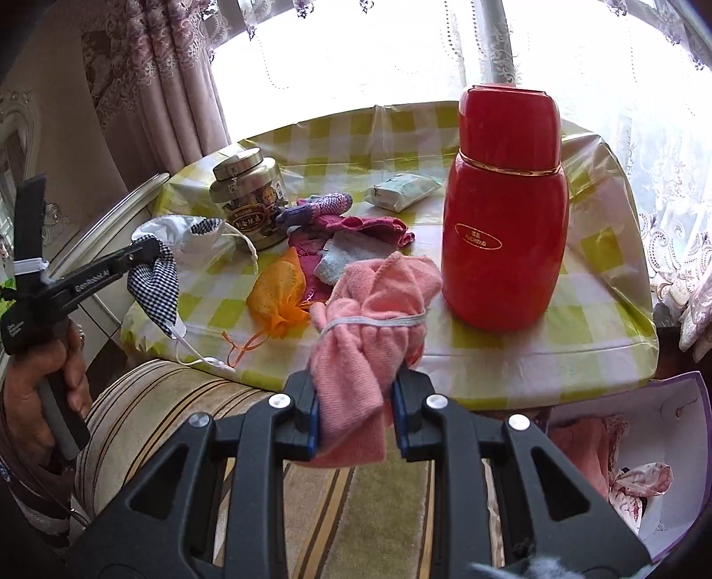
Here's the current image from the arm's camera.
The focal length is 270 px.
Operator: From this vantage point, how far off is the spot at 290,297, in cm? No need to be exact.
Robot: I'd say 31 centimeters.
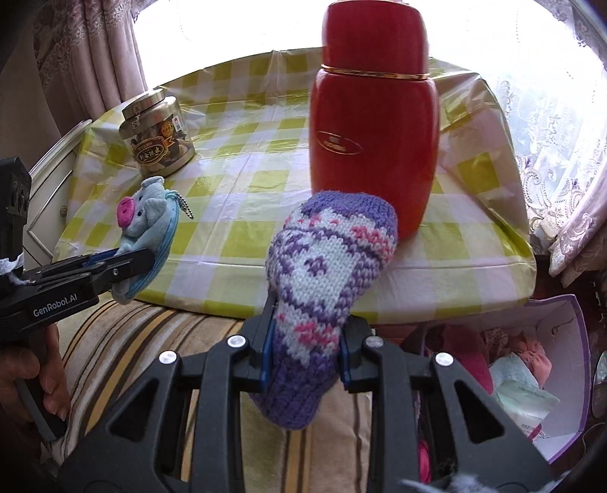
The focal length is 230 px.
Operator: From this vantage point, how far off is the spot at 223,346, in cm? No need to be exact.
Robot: I'd say 7 centimeters.
